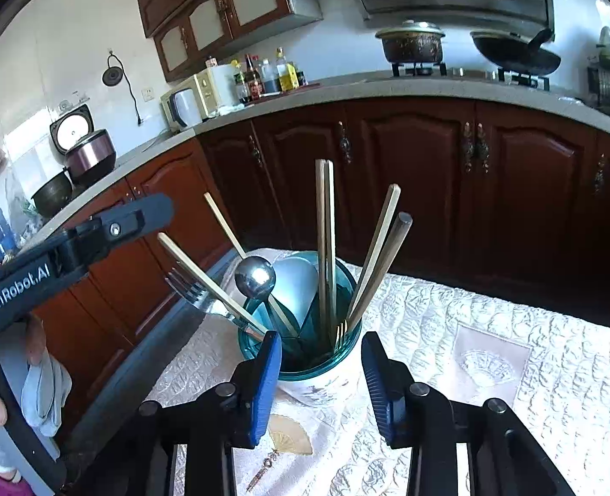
<question>how far away is the table located at (528, 375) from the camera in this shot
Answer in cm.</question>
<answer>around 19.1 centimeters</answer>
<question>How much is the distance from the surface at (195, 141) to the table located at (528, 375) in cm?</question>
<answer>around 142.1 centimeters</answer>
<question>Depth of the surface at (454, 174) from the viewer in cm?</question>
<answer>around 68.4 centimeters</answer>
<question>Tell me the distance from the viewpoint to the surface at (125, 205). Answer in cm.</question>
<answer>around 10.4 centimeters</answer>
<question>Is the distance from the camera to the surface at (195, 141) smaller than the distance from the camera to the surface at (458, 145)?</question>
<answer>no</answer>
